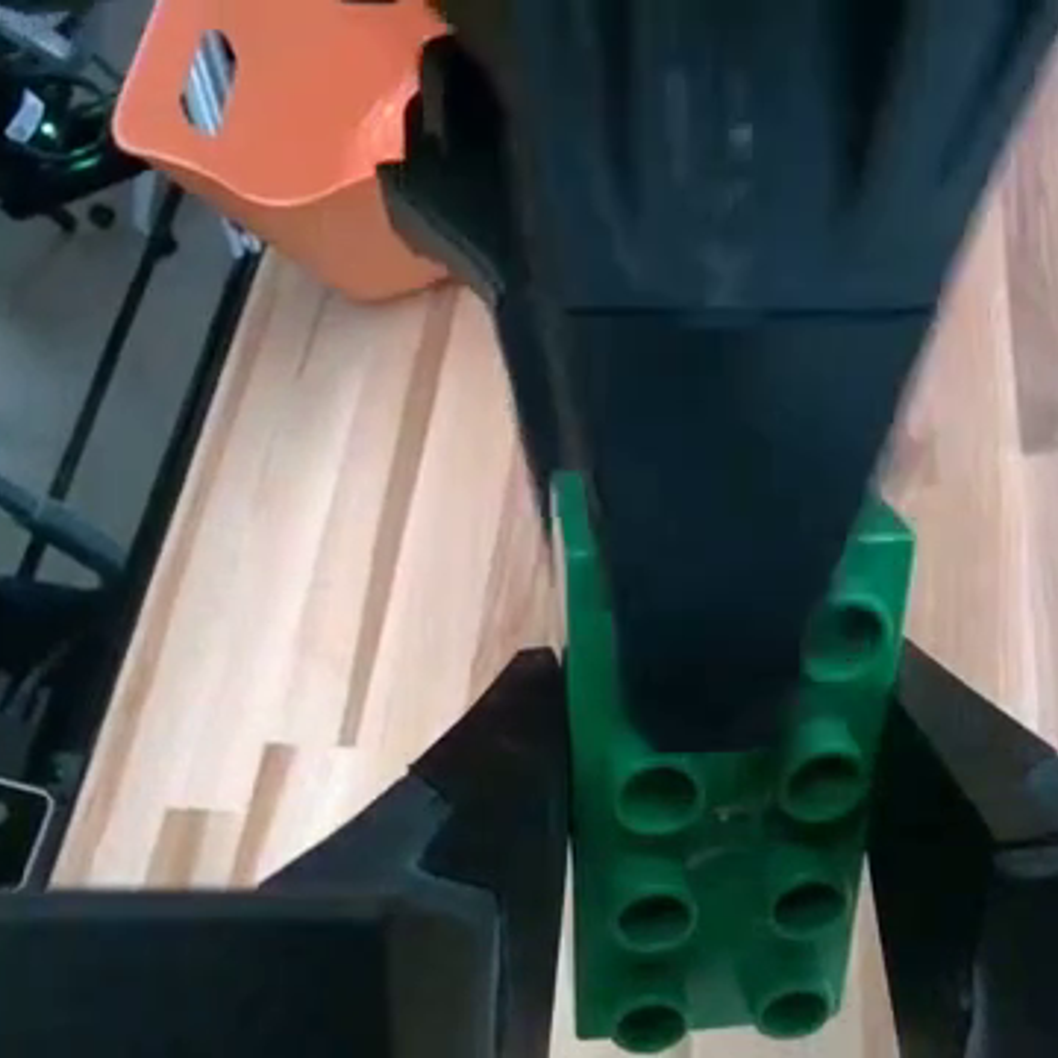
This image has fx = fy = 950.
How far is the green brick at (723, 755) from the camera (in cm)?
8.4
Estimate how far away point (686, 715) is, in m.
0.083
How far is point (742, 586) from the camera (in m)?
0.078
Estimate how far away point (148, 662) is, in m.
0.416
